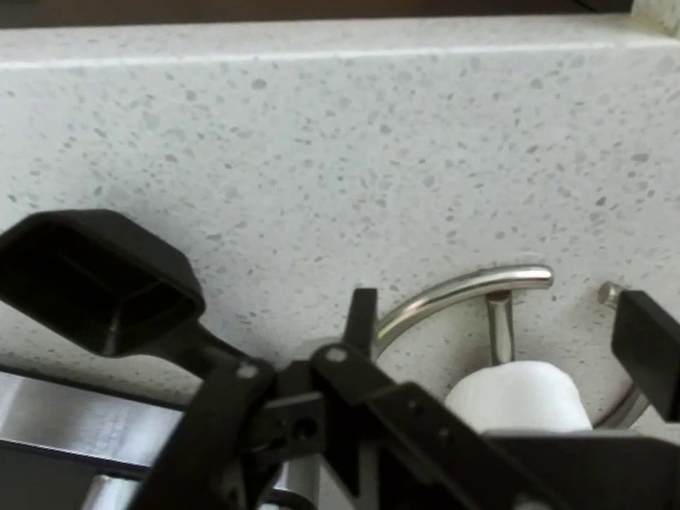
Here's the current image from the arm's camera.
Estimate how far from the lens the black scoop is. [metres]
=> 0.174
